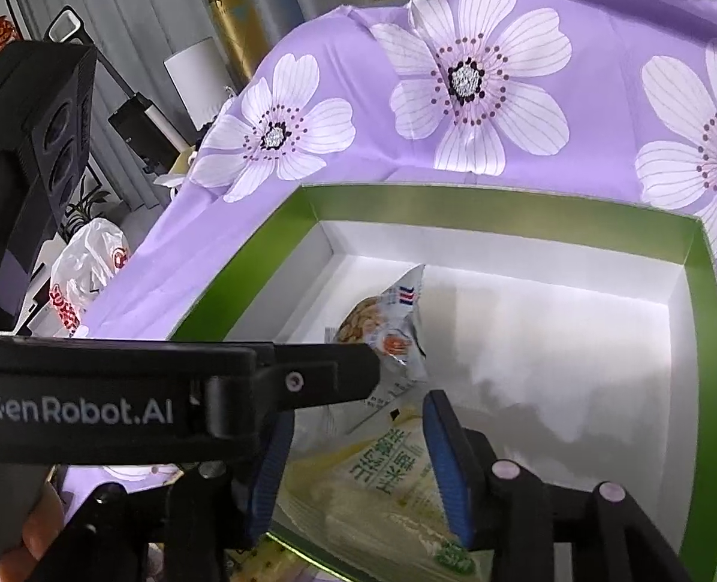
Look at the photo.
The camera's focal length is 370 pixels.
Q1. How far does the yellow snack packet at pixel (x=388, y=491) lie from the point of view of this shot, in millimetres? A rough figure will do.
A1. 116mm.

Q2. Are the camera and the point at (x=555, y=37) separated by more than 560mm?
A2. No.

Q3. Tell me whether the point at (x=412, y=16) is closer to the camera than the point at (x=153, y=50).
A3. Yes.

